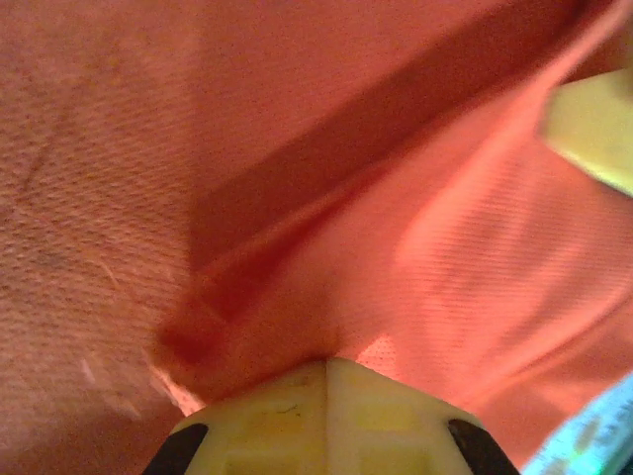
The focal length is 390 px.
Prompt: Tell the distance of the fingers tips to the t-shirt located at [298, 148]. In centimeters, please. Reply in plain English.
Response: The gap from the gripper tips to the t-shirt located at [298, 148] is around 6 centimeters.

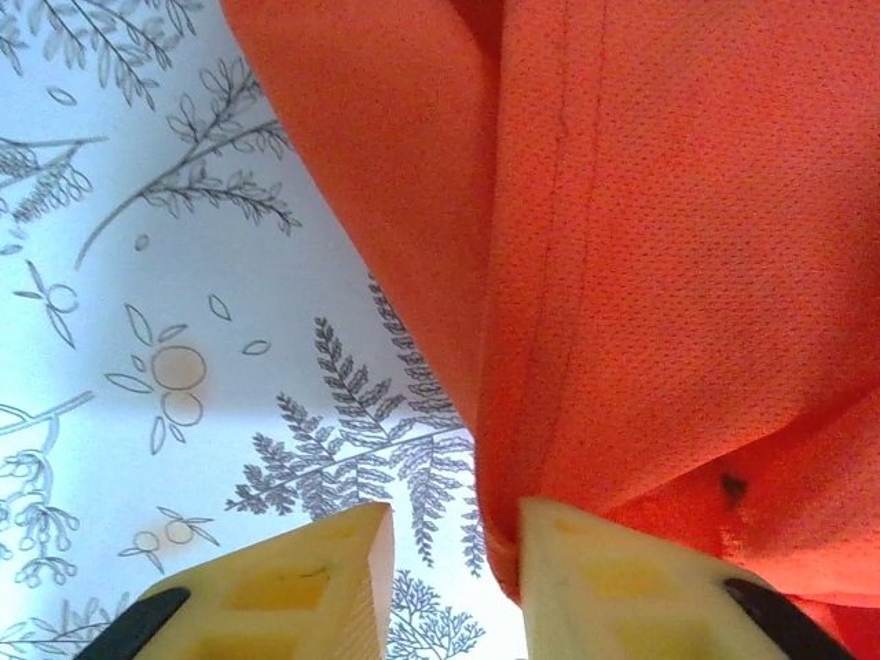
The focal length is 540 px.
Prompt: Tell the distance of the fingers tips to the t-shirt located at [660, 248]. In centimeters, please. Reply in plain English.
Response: The gap from the gripper tips to the t-shirt located at [660, 248] is around 6 centimeters.

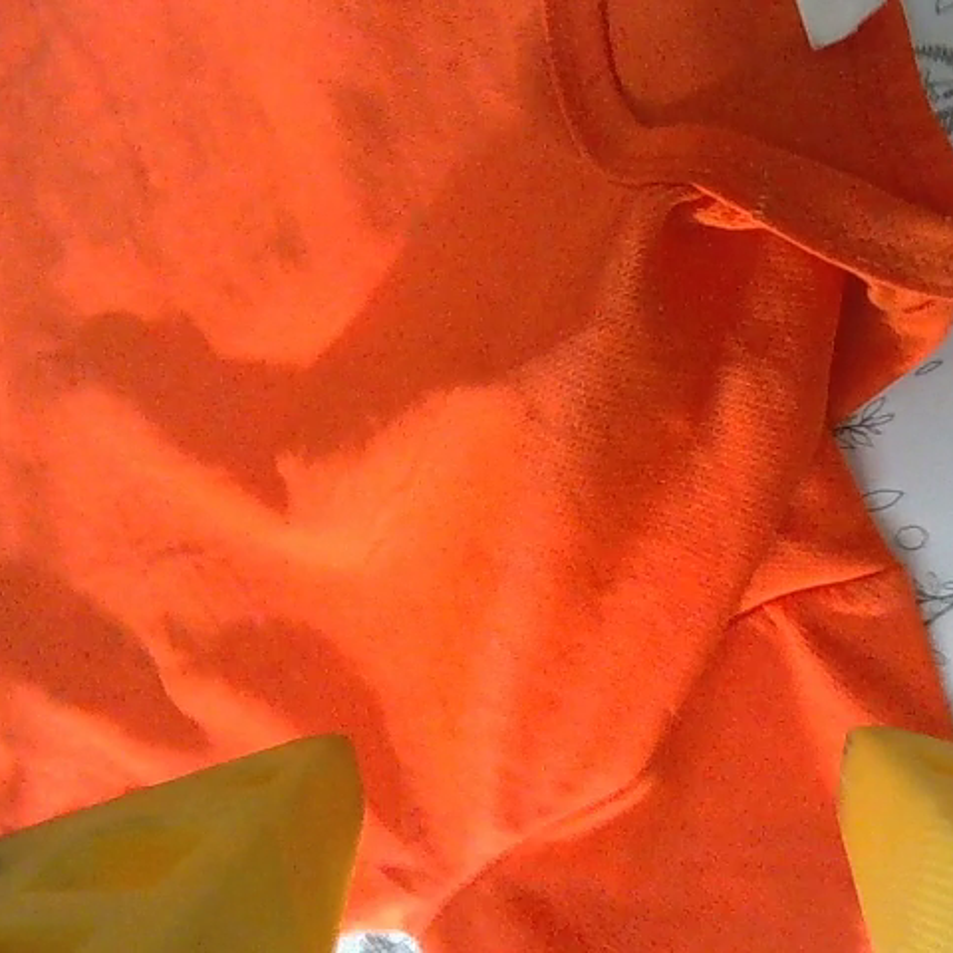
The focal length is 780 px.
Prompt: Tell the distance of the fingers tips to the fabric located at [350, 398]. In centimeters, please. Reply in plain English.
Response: The gap from the gripper tips to the fabric located at [350, 398] is around 15 centimeters.

